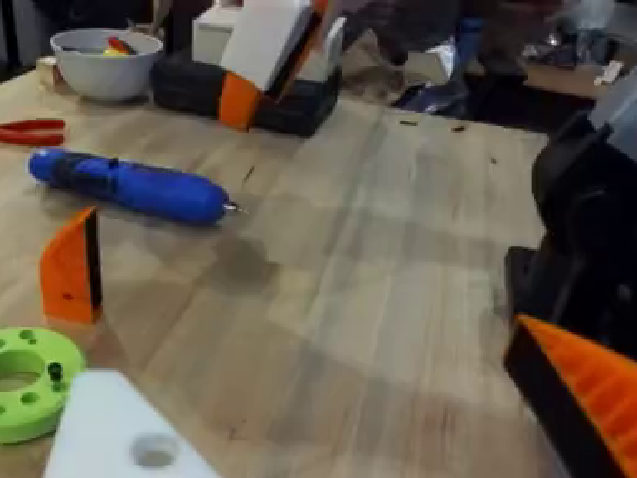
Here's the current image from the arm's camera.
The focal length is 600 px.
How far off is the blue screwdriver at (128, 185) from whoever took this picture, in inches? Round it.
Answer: ~22 in
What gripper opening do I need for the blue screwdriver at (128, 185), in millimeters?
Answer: ~46 mm
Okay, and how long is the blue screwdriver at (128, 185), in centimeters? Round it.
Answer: ~22 cm
